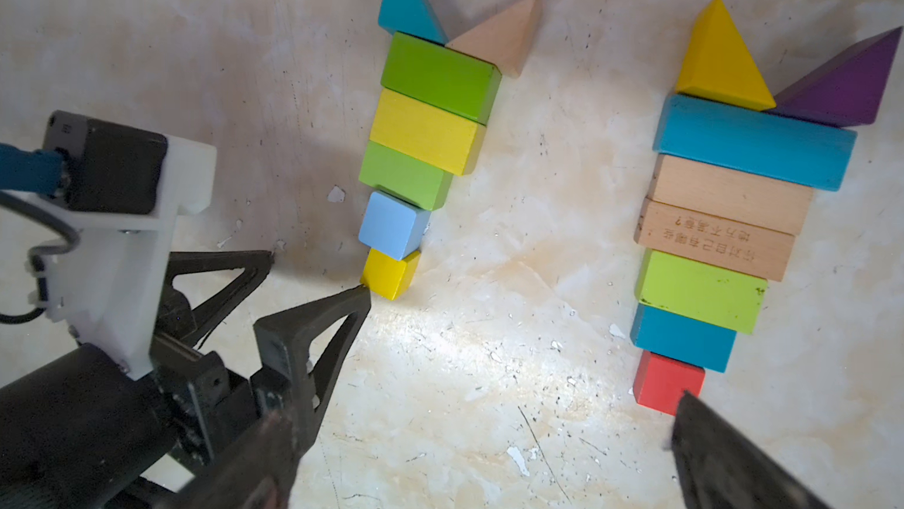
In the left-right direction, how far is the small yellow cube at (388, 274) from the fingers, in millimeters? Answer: 60 mm left, roughly.
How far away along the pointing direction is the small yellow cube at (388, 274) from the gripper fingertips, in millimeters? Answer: 133 mm in the pointing direction.
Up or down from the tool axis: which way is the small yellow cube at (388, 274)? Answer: It's down.
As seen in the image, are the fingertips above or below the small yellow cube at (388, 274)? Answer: The fingertips appear below the small yellow cube at (388, 274) in the image.
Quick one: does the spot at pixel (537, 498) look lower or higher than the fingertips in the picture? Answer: The spot at pixel (537, 498) is lower in the picture.
